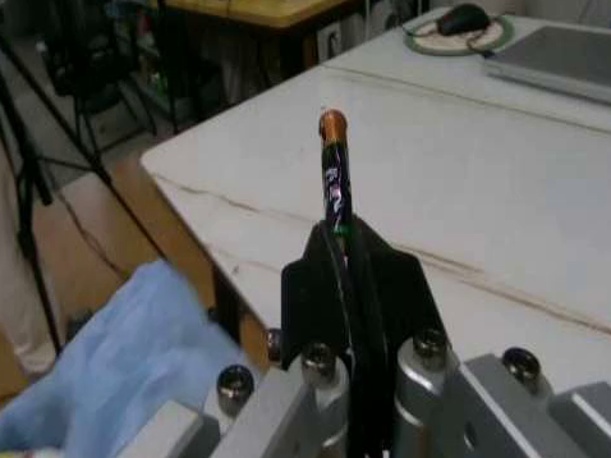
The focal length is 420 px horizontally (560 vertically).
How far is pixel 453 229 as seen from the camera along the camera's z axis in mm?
456

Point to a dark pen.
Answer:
(334, 178)

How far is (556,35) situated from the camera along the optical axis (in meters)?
0.75

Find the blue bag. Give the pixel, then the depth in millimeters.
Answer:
(136, 357), 203 millimeters

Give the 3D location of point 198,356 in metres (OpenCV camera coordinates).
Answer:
(-0.052, 0.047, 0.200)

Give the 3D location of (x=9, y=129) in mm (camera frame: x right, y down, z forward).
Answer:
(-919, -231, 1256)

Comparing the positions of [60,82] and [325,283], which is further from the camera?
[60,82]

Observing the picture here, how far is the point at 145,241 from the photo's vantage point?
1.99m

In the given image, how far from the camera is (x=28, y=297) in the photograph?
49.70 inches

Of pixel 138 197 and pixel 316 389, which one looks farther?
pixel 138 197

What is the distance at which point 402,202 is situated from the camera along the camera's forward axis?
1.659ft

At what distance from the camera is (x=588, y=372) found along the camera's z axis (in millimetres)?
317

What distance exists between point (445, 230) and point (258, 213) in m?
0.23

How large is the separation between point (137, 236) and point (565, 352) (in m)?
1.99

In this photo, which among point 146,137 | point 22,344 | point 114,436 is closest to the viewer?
point 114,436

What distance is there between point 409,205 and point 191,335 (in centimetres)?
34.7

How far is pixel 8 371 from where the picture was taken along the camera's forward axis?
1533mm

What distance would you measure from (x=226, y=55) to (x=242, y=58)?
9.5 cm

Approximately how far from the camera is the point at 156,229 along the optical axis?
6.756 feet
